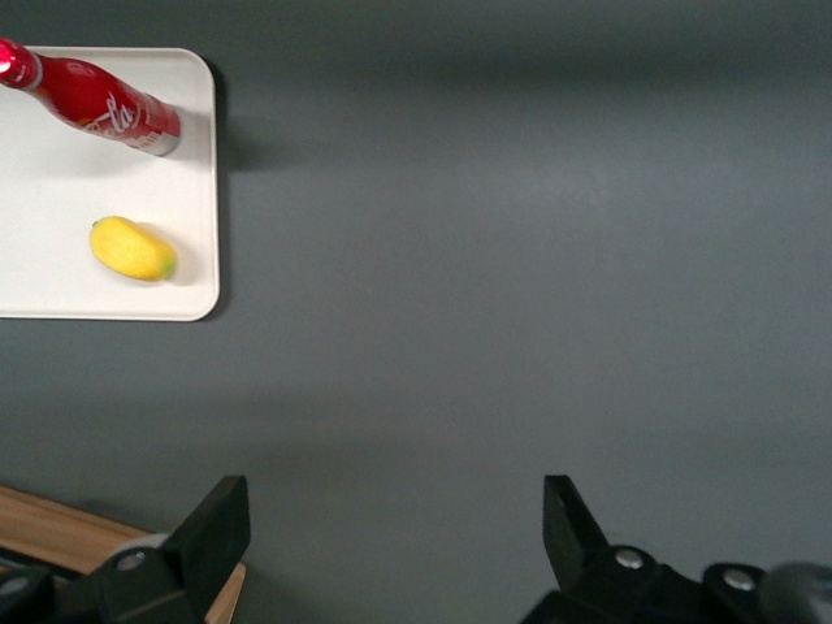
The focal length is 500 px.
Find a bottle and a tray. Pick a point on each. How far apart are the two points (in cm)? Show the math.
Bottle: pixel (85, 96), depth ≈ 37.3 cm
Tray: pixel (68, 178), depth ≈ 50.7 cm
Gap across the image ≈ 11.1 cm
Depth gap = 50.7 − 37.3 = 13.4 cm
Distance = √(gap across the image² + depth gap²) = √(11.1² + 13.4²) = 17.4 cm
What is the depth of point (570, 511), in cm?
11.5
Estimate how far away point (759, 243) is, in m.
0.51
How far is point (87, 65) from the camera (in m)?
0.38
